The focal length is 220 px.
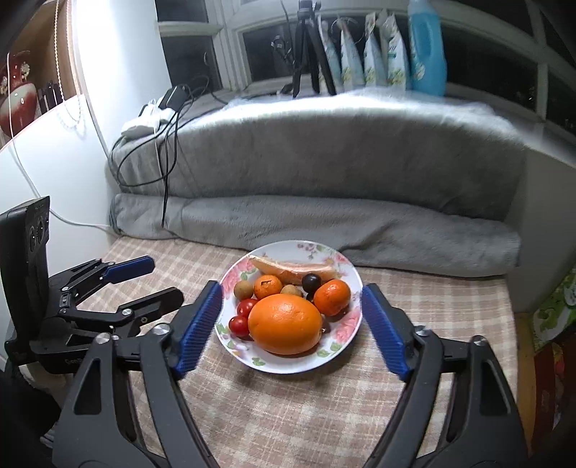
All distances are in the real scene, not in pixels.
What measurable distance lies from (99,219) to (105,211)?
0.03 metres

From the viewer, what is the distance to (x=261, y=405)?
178 millimetres

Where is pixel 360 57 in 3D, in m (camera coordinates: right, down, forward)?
(0.196, -0.474, 0.460)

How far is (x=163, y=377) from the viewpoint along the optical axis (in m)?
0.05

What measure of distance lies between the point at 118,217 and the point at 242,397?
49.9 cm

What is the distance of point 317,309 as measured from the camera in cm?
21.1

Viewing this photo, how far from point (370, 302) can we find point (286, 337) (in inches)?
4.40

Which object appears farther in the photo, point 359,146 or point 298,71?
point 298,71

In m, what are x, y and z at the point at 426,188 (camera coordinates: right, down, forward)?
(0.180, -0.051, 0.249)

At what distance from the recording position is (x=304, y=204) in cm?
31.1

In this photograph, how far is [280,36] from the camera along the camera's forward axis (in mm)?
283

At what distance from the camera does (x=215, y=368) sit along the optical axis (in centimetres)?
21.6

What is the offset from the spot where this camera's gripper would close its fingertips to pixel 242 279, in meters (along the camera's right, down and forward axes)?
(-0.065, 0.034, 0.159)

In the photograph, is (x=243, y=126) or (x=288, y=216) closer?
(x=243, y=126)

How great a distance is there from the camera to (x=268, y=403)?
18.0cm

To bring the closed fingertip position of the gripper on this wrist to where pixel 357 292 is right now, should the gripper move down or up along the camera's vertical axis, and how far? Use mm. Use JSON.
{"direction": "down", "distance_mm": 37}

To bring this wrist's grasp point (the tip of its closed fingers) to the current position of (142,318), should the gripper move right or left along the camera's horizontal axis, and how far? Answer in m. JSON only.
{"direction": "left", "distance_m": 0.101}

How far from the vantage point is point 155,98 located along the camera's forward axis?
51.2cm

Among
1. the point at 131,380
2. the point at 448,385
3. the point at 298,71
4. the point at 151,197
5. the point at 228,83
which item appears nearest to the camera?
the point at 448,385

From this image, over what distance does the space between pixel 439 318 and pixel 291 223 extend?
0.804 feet

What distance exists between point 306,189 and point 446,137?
207 millimetres

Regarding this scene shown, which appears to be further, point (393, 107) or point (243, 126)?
point (243, 126)

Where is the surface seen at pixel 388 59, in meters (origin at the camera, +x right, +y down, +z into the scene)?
(0.265, -0.454, 0.424)

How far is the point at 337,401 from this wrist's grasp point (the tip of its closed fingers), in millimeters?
155

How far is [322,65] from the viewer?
0.991ft

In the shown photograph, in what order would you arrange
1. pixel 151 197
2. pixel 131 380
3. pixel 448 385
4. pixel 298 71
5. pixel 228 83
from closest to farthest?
pixel 448 385, pixel 131 380, pixel 298 71, pixel 151 197, pixel 228 83

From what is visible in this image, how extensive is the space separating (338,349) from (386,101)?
29.9 cm
